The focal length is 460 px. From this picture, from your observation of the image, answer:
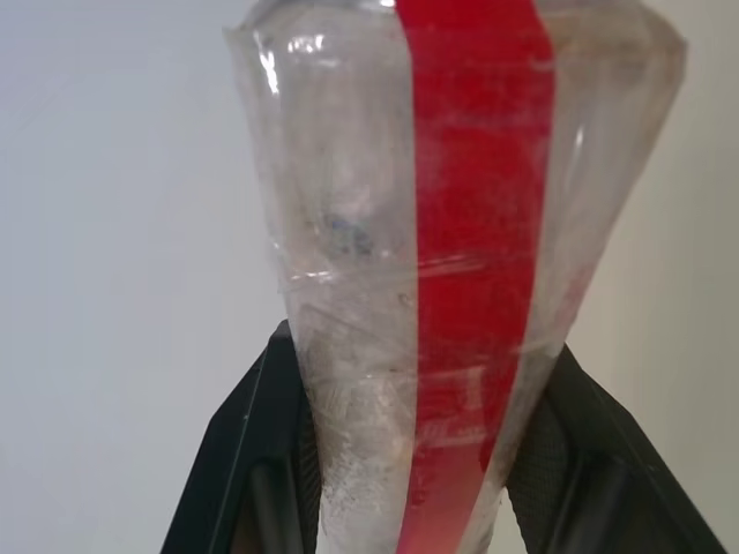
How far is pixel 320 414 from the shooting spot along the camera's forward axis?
6.9cm

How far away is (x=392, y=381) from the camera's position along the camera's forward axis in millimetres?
63

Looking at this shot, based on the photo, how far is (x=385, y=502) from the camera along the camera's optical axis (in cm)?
7.3

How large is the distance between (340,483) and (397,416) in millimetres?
19

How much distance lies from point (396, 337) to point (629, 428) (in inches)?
1.41

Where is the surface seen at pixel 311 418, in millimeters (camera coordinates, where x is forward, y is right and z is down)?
(68, -9, 21)

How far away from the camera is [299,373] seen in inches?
2.74

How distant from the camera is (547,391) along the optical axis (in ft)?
0.212

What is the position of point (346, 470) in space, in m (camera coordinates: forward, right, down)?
(0.073, -0.004, 0.031)

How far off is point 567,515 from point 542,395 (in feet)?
0.054

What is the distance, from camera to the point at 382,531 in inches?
3.05

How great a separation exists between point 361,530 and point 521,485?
0.094 feet

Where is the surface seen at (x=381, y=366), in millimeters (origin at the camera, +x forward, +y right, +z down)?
(63, 2, 12)

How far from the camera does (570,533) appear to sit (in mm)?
63

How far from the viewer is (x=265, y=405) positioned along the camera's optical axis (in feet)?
0.212

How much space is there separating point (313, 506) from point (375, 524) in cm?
1.2

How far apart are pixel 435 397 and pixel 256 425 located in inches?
0.99

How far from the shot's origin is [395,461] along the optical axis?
6.9 centimetres
